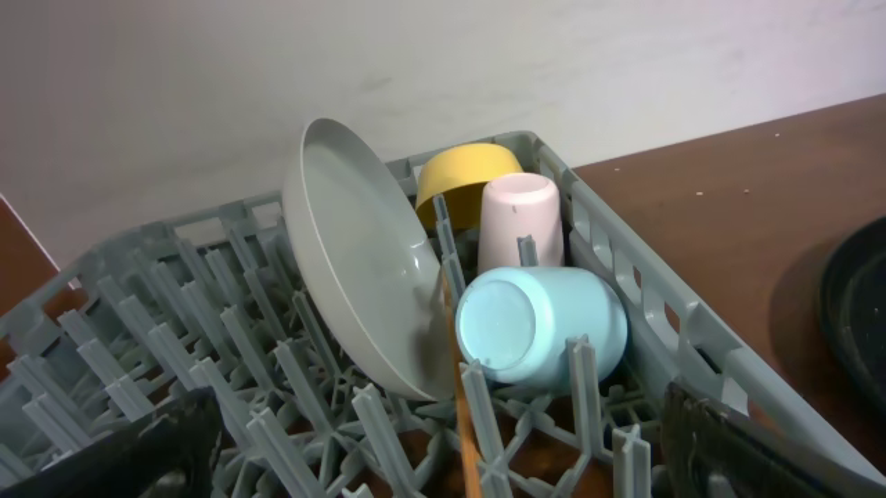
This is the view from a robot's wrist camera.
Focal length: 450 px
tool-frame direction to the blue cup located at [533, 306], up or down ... Down
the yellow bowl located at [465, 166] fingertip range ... 12.7 inches
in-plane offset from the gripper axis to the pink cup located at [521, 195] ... Right by 2.2 inches, then down by 1.5 inches
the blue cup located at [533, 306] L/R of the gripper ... Right
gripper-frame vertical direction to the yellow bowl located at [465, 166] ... Down
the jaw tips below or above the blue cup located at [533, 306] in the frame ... Below
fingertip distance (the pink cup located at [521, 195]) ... 10.0 inches
